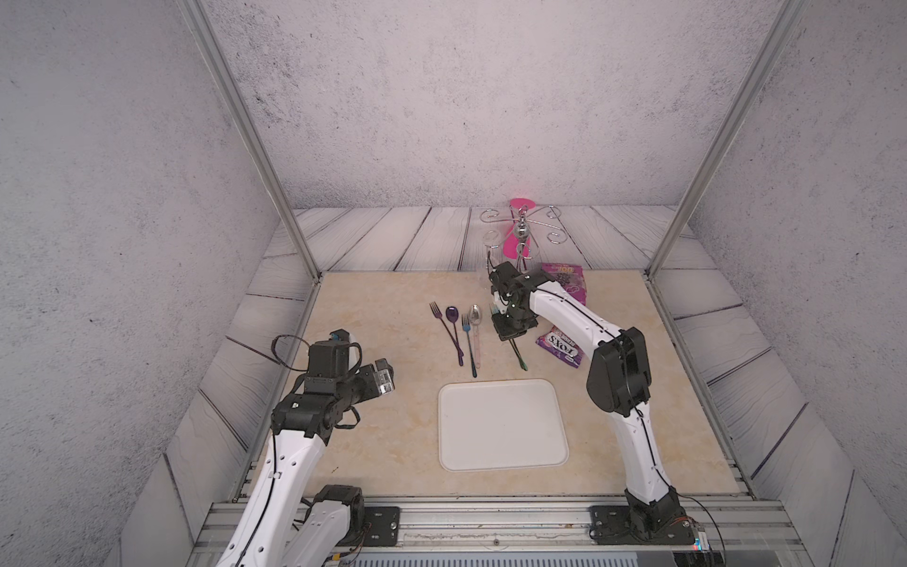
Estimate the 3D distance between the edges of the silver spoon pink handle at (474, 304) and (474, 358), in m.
0.170
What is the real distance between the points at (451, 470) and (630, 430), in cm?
41.2
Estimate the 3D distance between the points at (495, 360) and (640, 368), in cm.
47.2
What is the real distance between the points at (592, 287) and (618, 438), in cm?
64.9
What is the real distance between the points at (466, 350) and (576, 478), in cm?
42.3
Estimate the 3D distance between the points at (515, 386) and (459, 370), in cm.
16.0
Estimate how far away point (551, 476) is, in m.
0.815
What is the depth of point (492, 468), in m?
0.819
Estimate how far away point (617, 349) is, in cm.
56.5
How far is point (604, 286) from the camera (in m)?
1.219
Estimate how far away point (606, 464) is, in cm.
83.1
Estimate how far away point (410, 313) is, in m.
1.126
